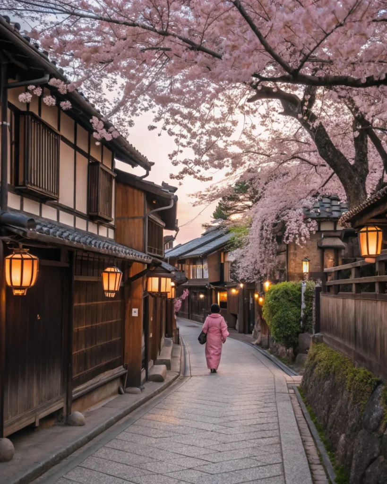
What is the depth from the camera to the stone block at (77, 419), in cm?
954.7
